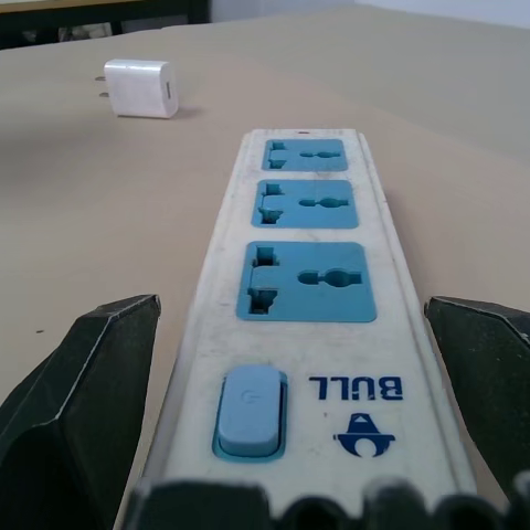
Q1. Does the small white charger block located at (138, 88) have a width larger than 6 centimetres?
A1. nope

